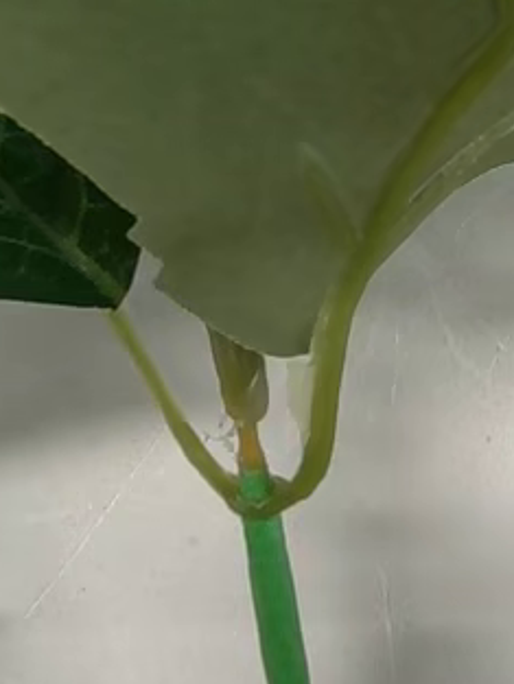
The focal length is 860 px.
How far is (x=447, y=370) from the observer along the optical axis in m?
0.124

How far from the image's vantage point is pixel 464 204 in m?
0.121

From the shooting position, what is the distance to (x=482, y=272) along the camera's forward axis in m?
0.122

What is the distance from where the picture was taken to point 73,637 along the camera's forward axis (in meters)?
0.125

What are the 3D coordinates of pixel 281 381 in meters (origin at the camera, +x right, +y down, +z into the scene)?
(0.003, 0.005, 0.123)

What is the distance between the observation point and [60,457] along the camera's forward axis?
0.122 metres

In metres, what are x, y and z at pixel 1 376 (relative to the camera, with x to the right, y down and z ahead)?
(-0.035, 0.005, 0.121)

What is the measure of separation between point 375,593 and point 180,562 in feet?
0.091

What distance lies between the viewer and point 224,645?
0.126 metres

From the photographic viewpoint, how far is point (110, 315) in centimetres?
11.9

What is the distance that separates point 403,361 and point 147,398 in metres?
0.036

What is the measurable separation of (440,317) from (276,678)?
0.055 meters

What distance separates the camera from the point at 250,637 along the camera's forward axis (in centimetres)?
12.6

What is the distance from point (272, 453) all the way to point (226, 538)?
0.044ft

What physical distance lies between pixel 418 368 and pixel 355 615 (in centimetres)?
3.6

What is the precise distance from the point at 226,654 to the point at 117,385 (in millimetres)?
40

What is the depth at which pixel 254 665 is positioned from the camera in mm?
127

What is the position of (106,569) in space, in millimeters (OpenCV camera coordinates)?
(-21, 31, 124)
